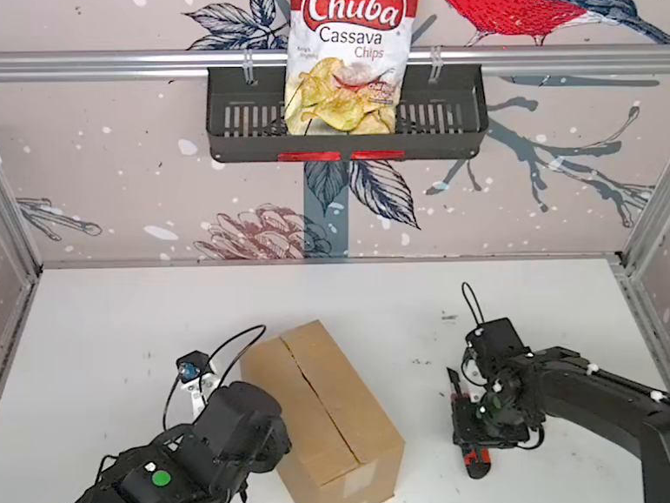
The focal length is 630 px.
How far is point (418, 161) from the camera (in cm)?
111.6
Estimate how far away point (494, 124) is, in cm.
106.7
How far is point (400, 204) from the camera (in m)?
1.20
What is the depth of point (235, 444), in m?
0.58
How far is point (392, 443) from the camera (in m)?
0.81
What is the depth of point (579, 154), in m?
1.11
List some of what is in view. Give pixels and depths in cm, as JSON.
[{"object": "Chuba cassava chips bag", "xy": [332, 92], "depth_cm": 89.0}]
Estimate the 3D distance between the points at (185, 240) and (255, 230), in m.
0.14
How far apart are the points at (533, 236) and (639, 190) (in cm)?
19.9
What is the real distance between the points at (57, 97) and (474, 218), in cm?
77.1
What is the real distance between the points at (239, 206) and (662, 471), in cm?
85.6
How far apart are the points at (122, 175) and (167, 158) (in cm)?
9.3
